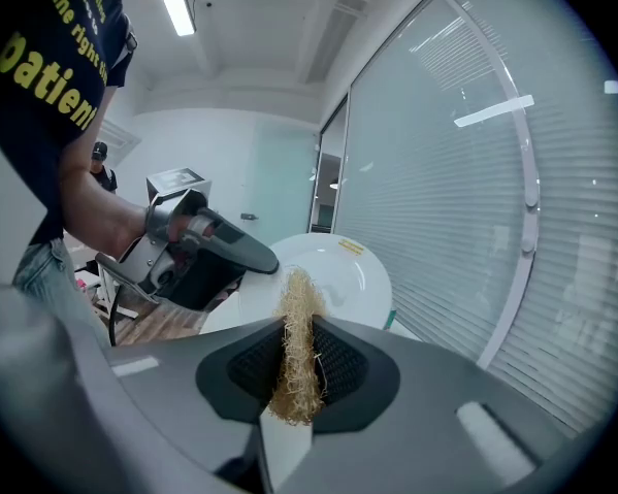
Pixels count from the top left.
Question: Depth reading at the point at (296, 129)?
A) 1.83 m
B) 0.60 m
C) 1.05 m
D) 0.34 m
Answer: A

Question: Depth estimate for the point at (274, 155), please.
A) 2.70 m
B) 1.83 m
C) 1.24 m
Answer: B

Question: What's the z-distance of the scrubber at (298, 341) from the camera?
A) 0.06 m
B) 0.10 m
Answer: B

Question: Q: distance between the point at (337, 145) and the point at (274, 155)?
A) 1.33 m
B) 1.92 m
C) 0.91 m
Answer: C

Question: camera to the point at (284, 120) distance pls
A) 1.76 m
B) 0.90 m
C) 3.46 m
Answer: A

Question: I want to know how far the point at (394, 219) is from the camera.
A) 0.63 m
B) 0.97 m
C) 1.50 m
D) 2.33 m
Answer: A

